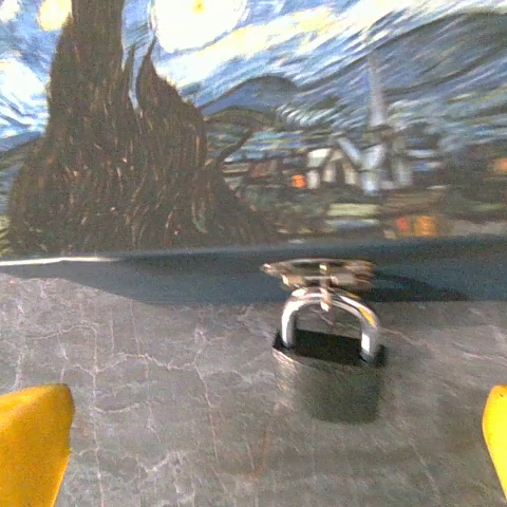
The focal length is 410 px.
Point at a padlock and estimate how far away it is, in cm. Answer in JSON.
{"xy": [330, 374], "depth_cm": 11.2}
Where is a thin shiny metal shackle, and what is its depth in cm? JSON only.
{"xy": [308, 296], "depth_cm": 10.2}
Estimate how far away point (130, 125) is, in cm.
8.9
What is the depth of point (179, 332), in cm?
15.4
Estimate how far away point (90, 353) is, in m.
0.159
